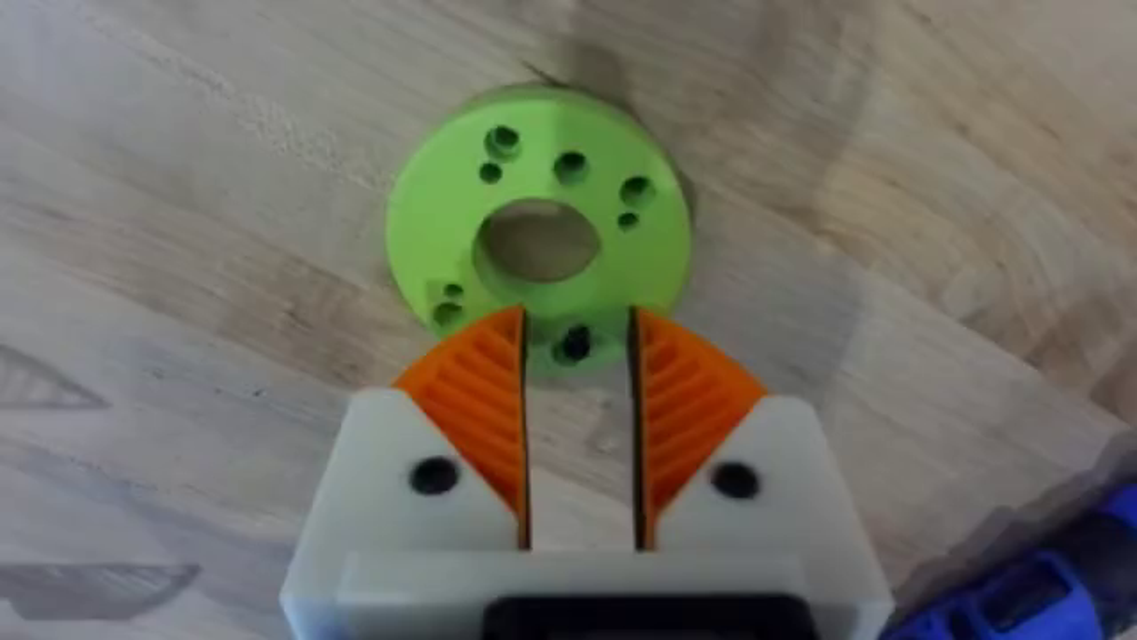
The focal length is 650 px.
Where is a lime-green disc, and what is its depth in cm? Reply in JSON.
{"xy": [539, 143], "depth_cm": 17.1}
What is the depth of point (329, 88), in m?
0.183
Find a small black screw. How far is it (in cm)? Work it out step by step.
Pixel: (436, 470)
Edges: (409, 476), (457, 476)
Apparent size = 457 - 409 = 48 px
Real size: about 1.0 cm
Depth = focal length * real size / apparent size = 650 * 1.0 / 48 = 13.5 cm
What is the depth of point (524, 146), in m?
0.171
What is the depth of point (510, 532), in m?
0.127
